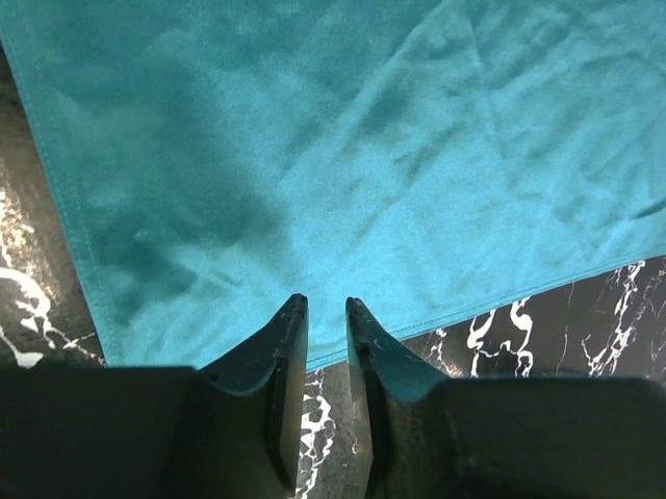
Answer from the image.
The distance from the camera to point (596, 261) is thirty-one centimetres.
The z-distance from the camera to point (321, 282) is twenty centimetres.
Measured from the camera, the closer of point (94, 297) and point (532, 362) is point (94, 297).
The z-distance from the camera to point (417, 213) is twenty-one centimetres.
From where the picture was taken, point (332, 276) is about twenty centimetres away.
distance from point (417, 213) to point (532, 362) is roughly nineteen centimetres
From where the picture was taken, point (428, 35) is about eighteen centimetres away.
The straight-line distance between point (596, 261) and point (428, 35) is twenty-three centimetres.
